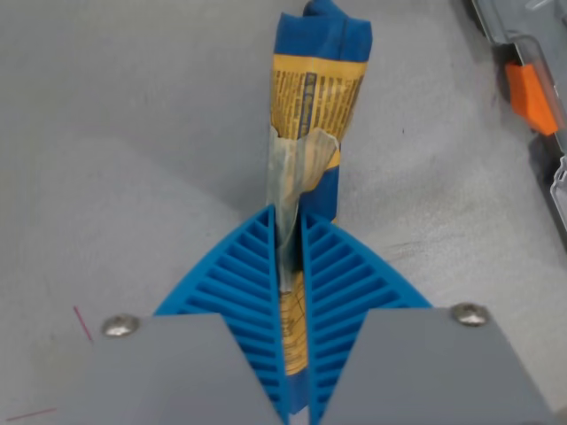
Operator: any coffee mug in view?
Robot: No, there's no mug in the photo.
Operator: Range to the point at 532,97? (in cm) Answer in JSON.
Robot: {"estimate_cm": 18}
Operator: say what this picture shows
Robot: A gripper with ribbed blue fingers is at a crumpled blue and yellow wrapper-like strip on a gray surface.
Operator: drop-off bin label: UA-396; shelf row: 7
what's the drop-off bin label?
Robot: UA-396
Operator: Please determine how far apart the surface at 33,42 and the point at 532,97 are. (in cm) Answer in JSON.
Robot: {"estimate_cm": 17}
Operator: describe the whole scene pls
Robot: Looking down at a gray surface, a gripper with blue ribbed fingers and gray mounts reaches in from the bottom edge. A long, crumpled blue and yellow printed strip runs up from between the fingers. Part of a clear plastic item with an orange piece shows at the upper right.
Operator: What is the Euclidean distance between the gray tabletop at 133,133 and the point at 312,133? (in cm) Answer in JSON.
Robot: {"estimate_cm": 8}
